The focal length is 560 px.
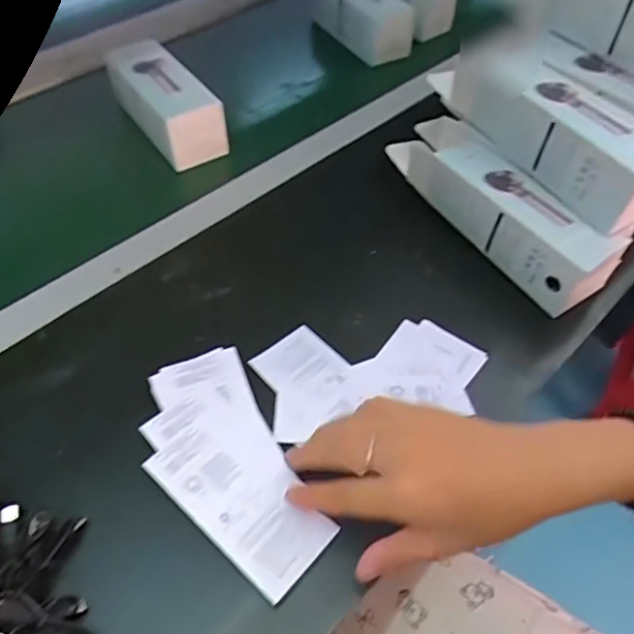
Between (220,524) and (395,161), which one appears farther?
(395,161)

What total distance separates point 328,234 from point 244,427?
199 millimetres

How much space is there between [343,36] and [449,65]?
0.949 ft

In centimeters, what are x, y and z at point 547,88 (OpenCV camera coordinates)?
(18.2, -18.0, 43.8)

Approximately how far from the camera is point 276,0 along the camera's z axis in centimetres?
82.6

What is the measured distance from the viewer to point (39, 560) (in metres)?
0.318

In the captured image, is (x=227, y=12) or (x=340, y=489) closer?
(x=340, y=489)

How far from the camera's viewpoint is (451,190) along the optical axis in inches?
18.81

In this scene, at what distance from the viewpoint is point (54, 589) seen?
31.9cm

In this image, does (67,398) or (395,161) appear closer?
(67,398)

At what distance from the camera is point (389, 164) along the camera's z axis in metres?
0.535

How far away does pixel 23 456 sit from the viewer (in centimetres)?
37.4

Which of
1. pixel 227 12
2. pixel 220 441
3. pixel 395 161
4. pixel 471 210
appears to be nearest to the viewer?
pixel 220 441

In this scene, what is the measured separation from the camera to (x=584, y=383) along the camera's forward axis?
1150 mm

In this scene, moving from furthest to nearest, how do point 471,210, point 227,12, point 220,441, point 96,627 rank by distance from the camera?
1. point 227,12
2. point 471,210
3. point 220,441
4. point 96,627

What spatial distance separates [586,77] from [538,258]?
0.157m

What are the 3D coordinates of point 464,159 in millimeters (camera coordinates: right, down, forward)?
(124, -132, 465)

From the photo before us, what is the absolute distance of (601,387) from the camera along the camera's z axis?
114.7 centimetres

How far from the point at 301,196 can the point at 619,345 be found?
84.9cm

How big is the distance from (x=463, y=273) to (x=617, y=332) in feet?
2.522

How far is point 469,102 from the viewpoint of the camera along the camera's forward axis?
1.595 feet

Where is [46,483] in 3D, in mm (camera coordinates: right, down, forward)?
(-177, 109, 363)

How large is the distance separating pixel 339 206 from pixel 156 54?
28.8cm
